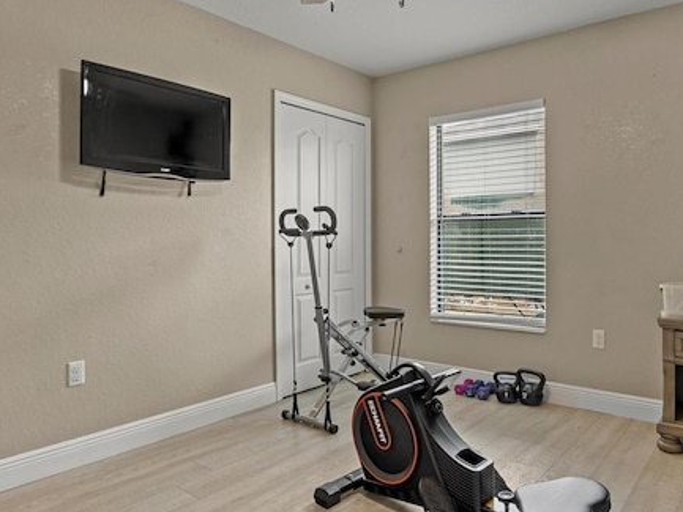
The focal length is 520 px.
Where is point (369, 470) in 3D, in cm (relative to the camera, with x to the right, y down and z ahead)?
(14, 97, 237)

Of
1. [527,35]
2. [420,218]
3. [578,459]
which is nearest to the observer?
[578,459]

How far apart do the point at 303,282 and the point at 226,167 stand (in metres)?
1.10

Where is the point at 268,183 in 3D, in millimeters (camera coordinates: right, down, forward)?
(-520, -536, 3920)

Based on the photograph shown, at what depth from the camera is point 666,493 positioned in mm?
2302

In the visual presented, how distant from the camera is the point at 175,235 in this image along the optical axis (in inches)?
134

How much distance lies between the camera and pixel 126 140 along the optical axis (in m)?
3.04

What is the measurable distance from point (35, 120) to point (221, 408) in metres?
2.03

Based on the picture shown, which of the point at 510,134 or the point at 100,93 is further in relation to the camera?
the point at 510,134

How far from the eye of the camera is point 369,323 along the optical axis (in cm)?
347

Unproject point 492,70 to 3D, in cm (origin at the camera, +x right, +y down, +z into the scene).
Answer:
(119, -146, 395)

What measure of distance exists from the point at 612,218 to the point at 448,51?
5.92ft

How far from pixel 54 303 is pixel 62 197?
0.55 meters

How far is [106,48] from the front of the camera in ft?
10.1

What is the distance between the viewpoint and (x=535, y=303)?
12.5 feet

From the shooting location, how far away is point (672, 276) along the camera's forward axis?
122 inches

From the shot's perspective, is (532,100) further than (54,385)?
Yes

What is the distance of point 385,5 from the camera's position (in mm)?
3273

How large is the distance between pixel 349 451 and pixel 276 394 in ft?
3.68

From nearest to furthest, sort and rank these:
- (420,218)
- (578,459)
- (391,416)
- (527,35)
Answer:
(391,416), (578,459), (527,35), (420,218)

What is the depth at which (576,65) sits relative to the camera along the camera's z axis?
137 inches

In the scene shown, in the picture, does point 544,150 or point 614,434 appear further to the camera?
point 544,150

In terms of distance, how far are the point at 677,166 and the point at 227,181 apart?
295 cm
